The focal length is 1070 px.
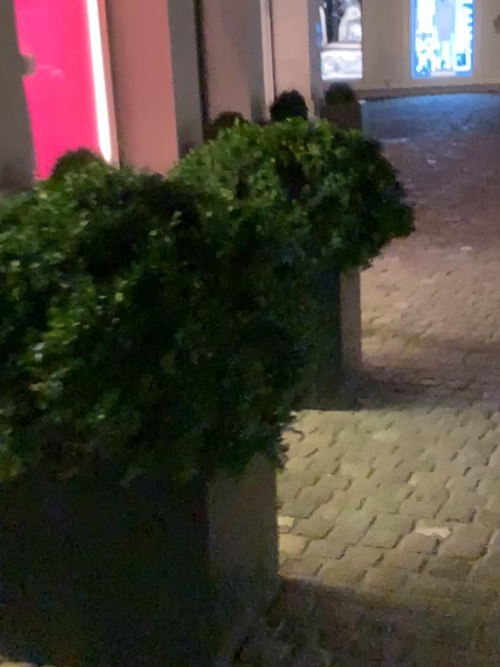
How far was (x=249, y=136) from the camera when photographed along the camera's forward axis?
3604mm

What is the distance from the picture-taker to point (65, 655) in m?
2.19

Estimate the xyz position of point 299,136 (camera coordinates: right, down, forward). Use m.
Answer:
(0.17, -0.68, 3.66)

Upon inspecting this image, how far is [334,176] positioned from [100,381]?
1860mm

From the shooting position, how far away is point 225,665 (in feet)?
7.19

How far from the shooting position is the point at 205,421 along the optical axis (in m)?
1.90

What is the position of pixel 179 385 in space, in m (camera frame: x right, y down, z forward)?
(-0.12, 0.09, 1.87)

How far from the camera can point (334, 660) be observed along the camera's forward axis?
7.34 ft

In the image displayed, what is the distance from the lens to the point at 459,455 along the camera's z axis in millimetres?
3291

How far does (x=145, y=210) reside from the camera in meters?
2.07

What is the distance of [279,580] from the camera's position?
255 cm

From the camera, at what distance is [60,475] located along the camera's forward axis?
2.06 m

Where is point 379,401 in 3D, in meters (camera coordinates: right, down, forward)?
(0.46, 0.24, 3.79)
